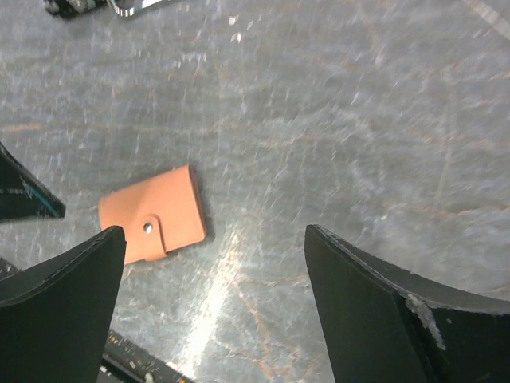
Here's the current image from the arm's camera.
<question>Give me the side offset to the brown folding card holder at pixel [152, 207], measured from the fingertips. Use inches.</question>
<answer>2.4 inches to the left</answer>
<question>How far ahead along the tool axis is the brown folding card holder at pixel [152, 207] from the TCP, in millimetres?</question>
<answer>119 millimetres</answer>
